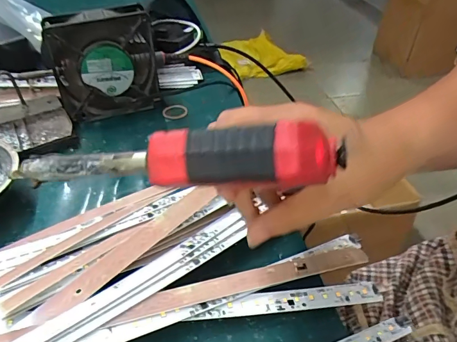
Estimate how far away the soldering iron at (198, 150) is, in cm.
20.4
